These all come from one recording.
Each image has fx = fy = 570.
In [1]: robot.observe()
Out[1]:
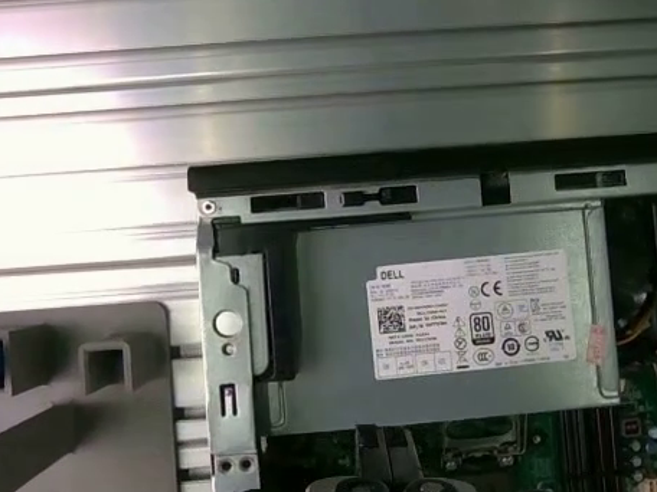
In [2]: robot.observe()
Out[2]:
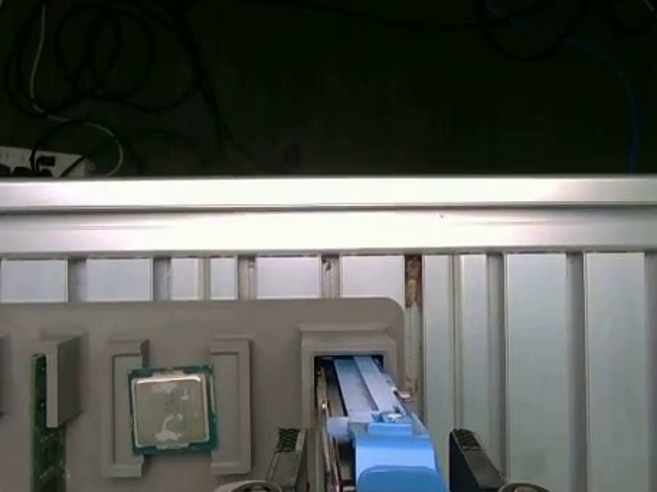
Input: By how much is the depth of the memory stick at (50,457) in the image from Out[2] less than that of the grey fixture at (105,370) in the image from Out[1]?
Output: 0.101 metres
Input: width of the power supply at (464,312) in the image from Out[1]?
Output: 0.077 metres
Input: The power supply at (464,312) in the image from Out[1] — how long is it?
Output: 0.119 metres
